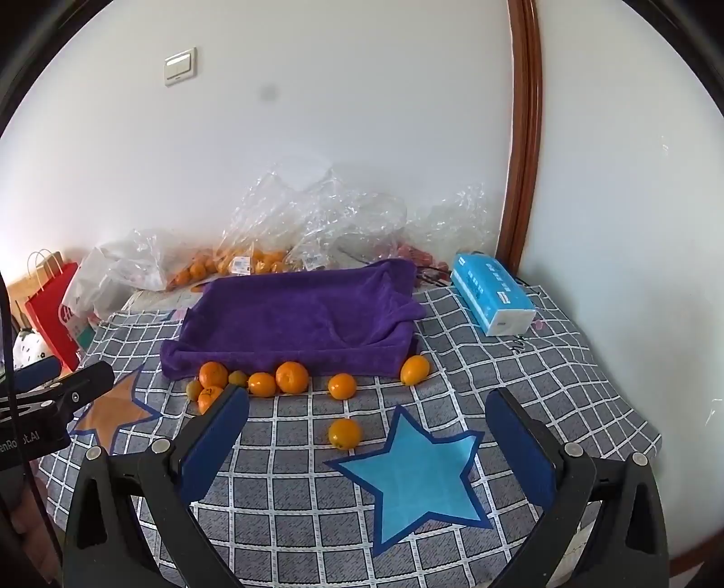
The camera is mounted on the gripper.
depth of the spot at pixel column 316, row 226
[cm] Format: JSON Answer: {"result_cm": 51.3}
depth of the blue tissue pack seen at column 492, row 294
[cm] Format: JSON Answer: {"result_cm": 38.4}
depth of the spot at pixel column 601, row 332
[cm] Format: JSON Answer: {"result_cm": 38.5}
